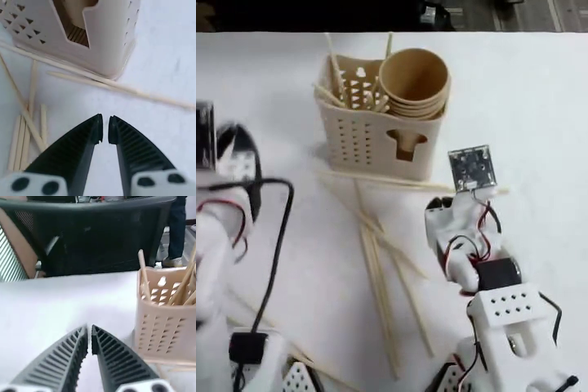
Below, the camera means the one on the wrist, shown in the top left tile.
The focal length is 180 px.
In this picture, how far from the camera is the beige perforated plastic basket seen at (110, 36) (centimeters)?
13.8 centimeters

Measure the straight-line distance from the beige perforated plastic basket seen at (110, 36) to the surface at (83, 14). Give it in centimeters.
2.7 centimeters

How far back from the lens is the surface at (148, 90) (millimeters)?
208 millimeters

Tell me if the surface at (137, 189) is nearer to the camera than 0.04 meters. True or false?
false

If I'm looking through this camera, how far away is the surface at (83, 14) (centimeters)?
12.1 centimeters

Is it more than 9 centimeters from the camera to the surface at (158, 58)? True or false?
true

